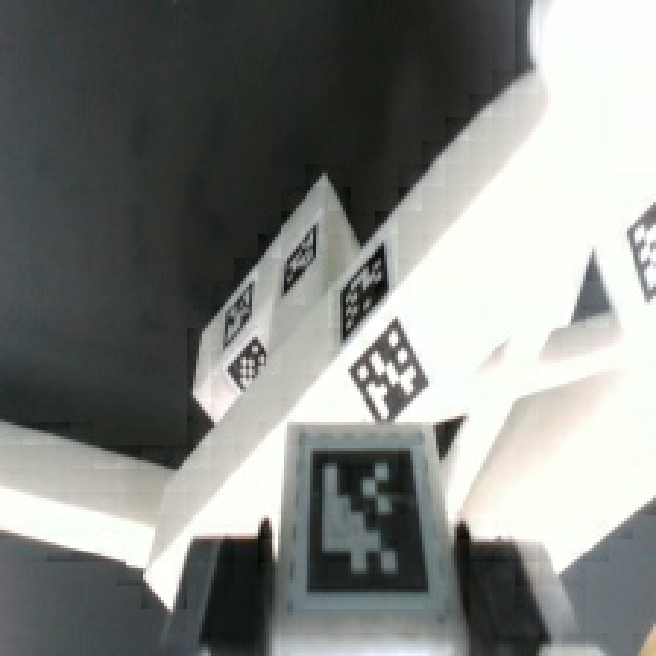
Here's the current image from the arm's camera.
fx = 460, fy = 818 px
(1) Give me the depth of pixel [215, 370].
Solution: 24.5 centimetres.
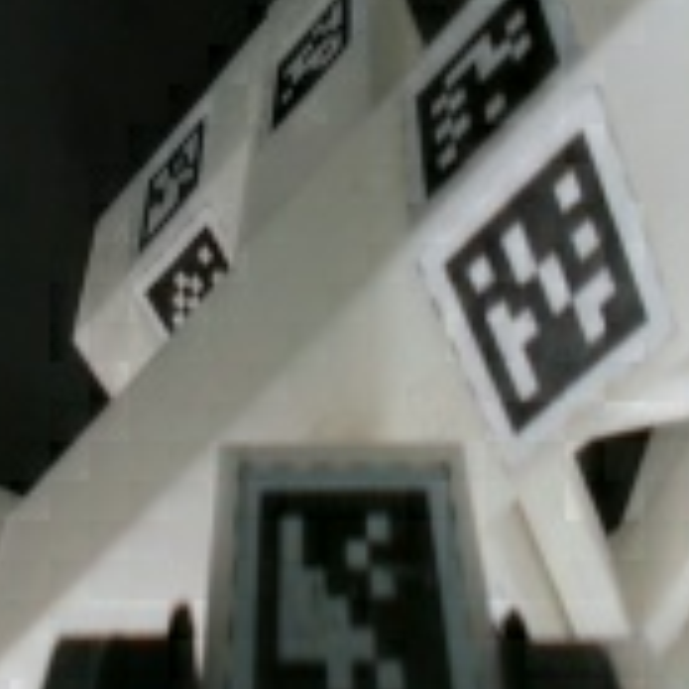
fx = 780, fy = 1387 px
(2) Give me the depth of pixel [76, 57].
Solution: 20.5 centimetres.
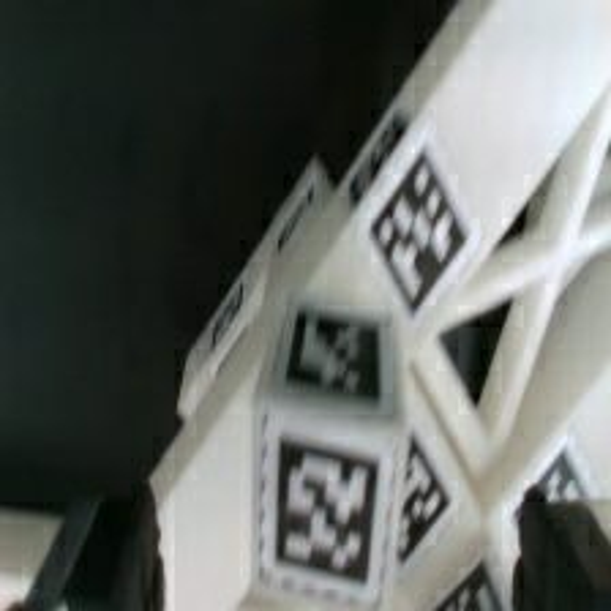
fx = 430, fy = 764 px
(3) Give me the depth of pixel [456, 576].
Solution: 13.9 centimetres.
